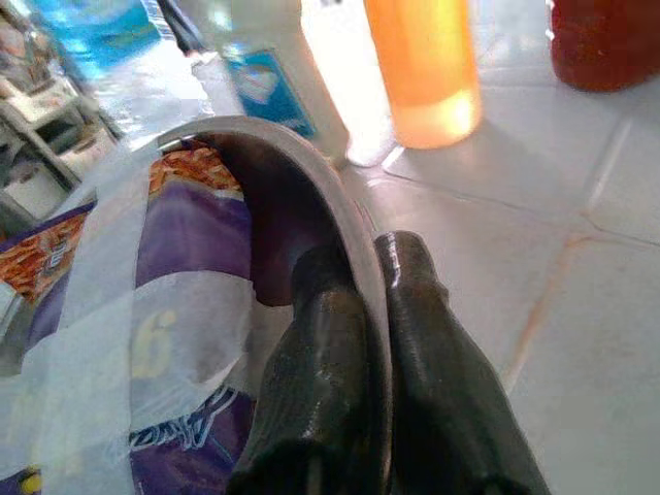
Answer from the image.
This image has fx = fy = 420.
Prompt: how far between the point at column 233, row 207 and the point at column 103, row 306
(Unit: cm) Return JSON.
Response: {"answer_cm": 4.4}

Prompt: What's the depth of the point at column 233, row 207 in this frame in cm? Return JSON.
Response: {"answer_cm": 12.3}

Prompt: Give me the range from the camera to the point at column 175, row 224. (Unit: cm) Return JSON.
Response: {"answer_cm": 11.1}

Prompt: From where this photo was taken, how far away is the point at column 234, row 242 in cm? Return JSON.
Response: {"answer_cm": 11.5}

